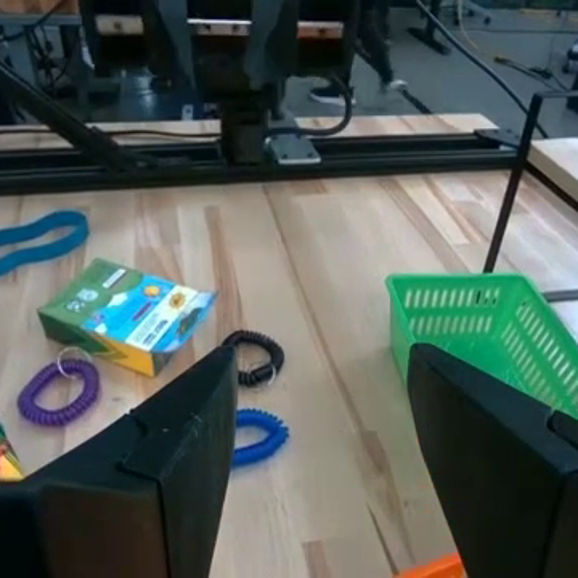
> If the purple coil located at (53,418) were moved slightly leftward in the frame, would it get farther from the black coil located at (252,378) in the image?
Yes
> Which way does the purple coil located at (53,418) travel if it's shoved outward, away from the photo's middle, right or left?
Left
